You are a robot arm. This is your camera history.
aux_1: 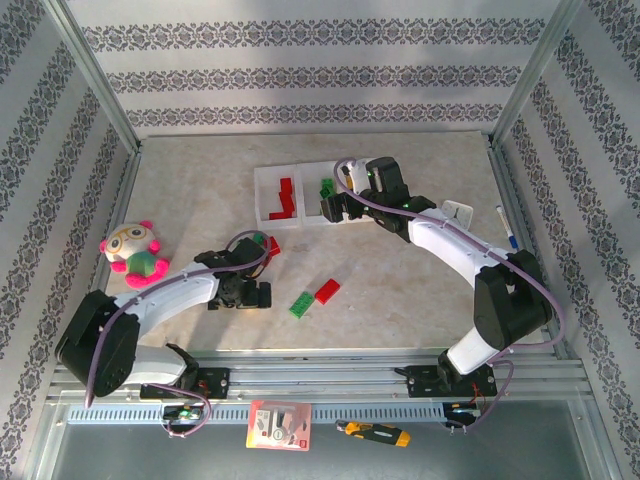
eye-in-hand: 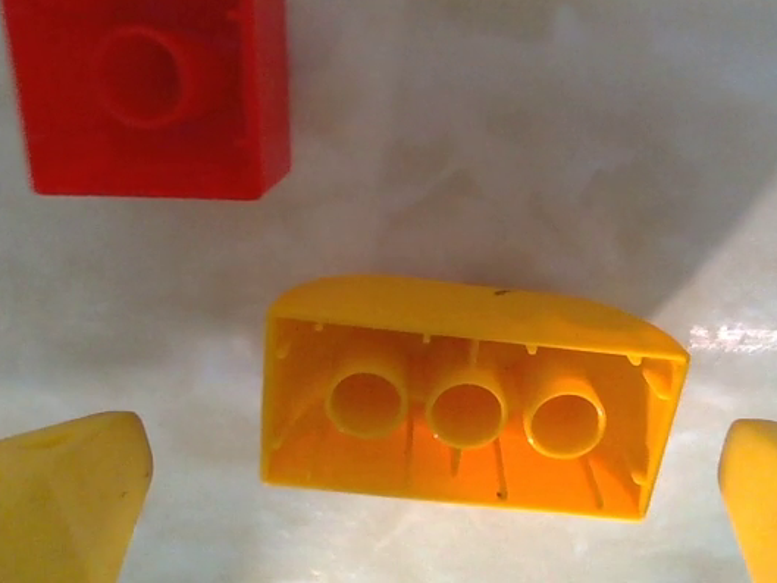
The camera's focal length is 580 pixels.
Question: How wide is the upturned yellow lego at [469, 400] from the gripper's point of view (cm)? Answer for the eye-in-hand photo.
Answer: Something like 3.5 cm.

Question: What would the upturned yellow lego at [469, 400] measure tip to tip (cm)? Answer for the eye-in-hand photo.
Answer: Maybe 6.3 cm.

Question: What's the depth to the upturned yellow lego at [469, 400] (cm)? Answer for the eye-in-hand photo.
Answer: About 9.5 cm.

